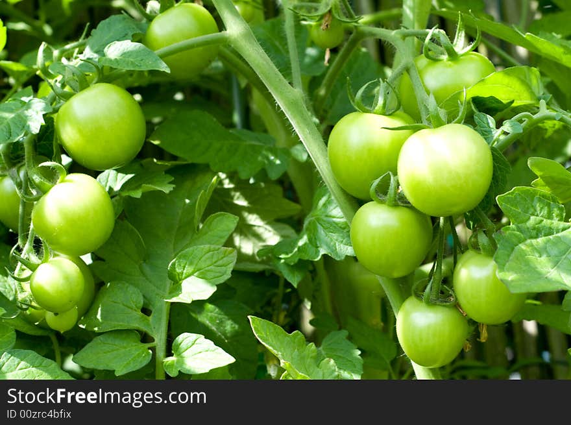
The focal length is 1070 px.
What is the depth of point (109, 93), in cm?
74.3
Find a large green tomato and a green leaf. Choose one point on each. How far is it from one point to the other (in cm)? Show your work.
Large green tomato: at (445, 169), depth ≈ 64.4 cm
Green leaf: at (219, 145), depth ≈ 90.0 cm
Difference in the image plane ≈ 15.4 cm
Depth difference = 90.0 - 64.4 = 25.6 cm
Straight-line distance = √(difference in the image plane² + depth difference²) = √(15.4² + 25.6²) = 29.9 cm
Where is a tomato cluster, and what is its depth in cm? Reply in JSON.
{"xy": [429, 192], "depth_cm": 65.0}
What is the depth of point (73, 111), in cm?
73.4
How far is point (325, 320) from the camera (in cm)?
87.9
